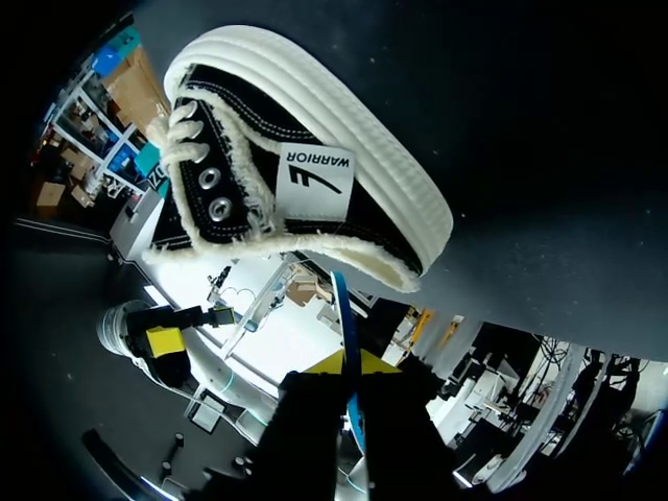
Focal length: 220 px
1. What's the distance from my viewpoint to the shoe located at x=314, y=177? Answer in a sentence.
I'd estimate 0.091 metres.
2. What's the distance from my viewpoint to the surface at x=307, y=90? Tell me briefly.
Looks like 0.079 metres.
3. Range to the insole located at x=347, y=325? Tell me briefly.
Depth: 0.093 metres.
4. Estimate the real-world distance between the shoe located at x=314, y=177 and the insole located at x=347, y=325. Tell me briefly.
~0.066 metres
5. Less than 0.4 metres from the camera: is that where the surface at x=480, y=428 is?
no
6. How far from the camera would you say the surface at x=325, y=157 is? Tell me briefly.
Around 0.090 metres.
